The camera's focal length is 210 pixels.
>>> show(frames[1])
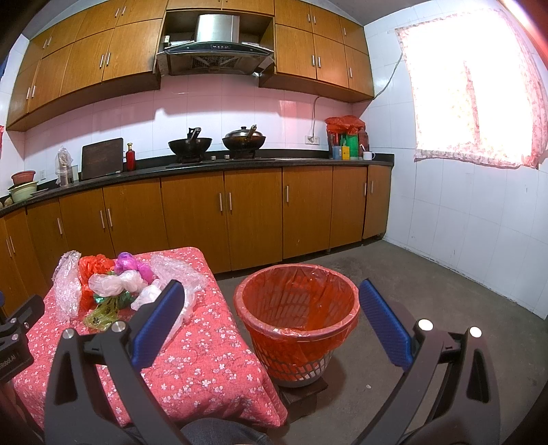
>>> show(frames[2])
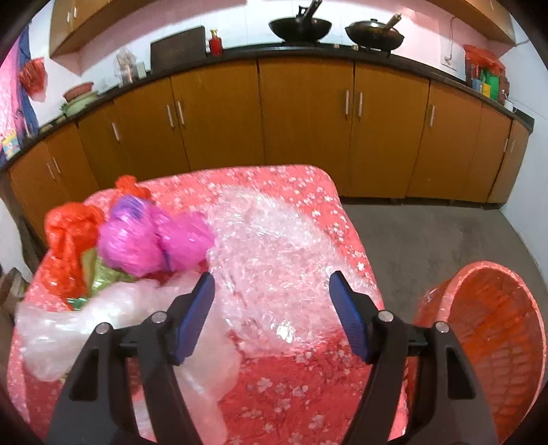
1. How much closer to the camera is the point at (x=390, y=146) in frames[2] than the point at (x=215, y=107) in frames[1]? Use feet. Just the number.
2.4
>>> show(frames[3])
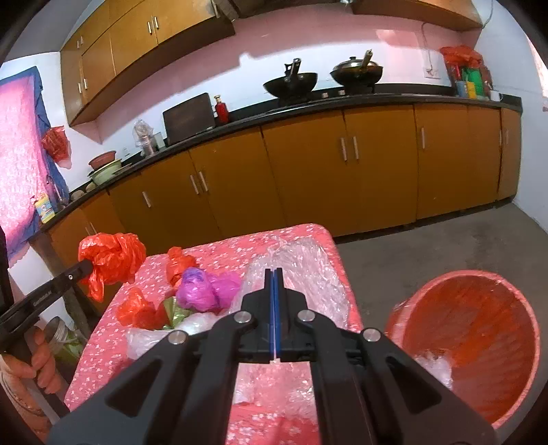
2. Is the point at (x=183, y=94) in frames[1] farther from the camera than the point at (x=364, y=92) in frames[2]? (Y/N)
Y
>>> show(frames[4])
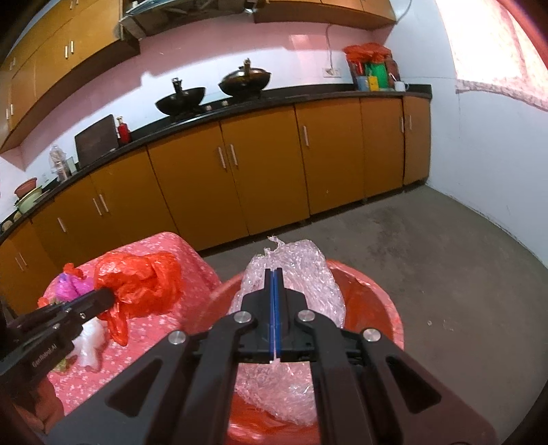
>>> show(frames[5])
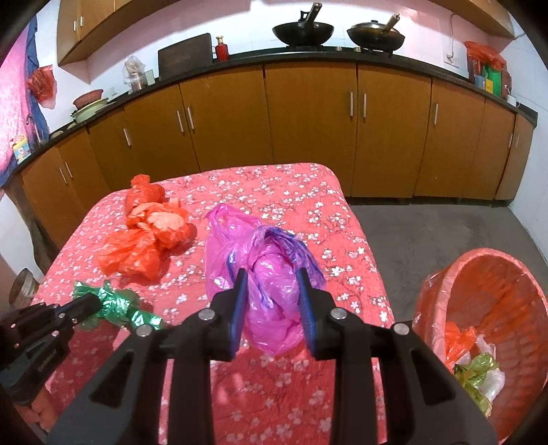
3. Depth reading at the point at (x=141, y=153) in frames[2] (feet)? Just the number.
2.9
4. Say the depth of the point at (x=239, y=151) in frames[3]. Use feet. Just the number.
3.1
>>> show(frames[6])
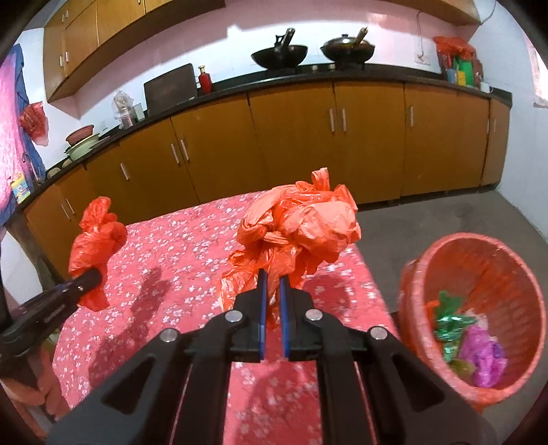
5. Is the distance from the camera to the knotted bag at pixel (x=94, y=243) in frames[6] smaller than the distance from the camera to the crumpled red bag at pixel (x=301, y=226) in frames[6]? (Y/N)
N
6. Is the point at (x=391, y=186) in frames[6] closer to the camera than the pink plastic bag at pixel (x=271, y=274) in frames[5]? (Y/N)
N
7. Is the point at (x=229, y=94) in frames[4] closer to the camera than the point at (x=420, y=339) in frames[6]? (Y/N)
N
